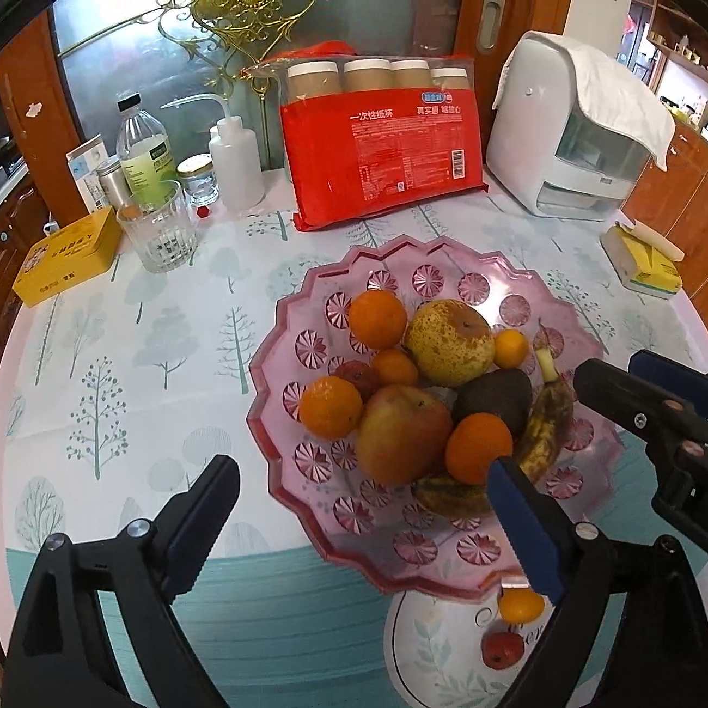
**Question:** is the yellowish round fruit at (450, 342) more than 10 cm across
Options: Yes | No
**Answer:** No

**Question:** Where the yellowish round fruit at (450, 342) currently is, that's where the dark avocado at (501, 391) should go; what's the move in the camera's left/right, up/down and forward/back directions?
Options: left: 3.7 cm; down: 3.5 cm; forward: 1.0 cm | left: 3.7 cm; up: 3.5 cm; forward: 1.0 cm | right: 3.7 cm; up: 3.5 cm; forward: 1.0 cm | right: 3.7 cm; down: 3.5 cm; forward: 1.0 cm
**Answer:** left: 3.7 cm; up: 3.5 cm; forward: 1.0 cm

